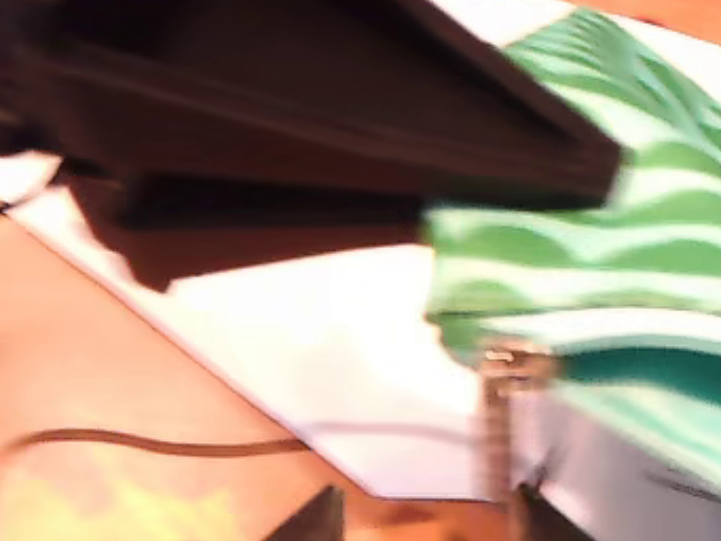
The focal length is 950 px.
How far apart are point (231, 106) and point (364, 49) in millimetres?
28

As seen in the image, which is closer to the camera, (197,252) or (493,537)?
(197,252)

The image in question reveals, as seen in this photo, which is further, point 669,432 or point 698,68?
point 698,68

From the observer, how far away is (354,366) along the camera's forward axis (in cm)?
28.2

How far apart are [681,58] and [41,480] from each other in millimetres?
258

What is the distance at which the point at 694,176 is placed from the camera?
0.142 metres

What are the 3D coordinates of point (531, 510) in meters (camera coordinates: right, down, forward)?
(0.022, 0.030, 0.119)

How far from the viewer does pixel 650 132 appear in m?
0.150

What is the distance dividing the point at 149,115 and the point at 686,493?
0.166 meters

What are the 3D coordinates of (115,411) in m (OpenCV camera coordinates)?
(-0.074, 0.043, 0.293)

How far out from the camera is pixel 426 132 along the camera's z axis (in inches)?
5.55

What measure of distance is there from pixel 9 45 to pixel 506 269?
0.069 meters

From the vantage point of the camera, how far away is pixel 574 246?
0.134 m

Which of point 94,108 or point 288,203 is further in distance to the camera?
point 288,203

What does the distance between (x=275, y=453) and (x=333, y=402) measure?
0.022m

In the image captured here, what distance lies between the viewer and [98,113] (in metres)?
0.129

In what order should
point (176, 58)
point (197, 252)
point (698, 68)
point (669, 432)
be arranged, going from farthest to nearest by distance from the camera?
1. point (698, 68)
2. point (197, 252)
3. point (176, 58)
4. point (669, 432)

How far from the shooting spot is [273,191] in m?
0.155

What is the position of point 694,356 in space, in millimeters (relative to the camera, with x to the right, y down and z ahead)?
(44, 11, 123)

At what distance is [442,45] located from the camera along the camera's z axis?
0.476ft

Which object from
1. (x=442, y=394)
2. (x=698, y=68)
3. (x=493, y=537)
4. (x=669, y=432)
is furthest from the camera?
(x=698, y=68)

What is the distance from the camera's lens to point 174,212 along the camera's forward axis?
158 mm
